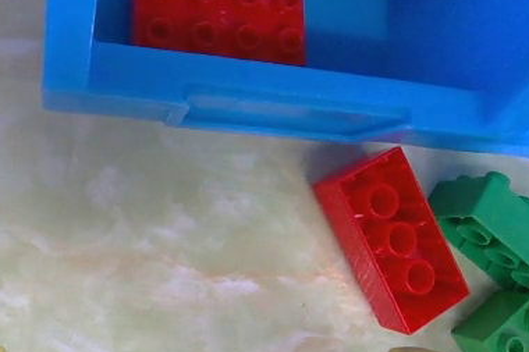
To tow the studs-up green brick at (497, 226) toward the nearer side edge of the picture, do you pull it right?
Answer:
yes
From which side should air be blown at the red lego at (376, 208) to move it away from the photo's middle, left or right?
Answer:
left
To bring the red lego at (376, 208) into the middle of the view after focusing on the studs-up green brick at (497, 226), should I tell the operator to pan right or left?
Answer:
left
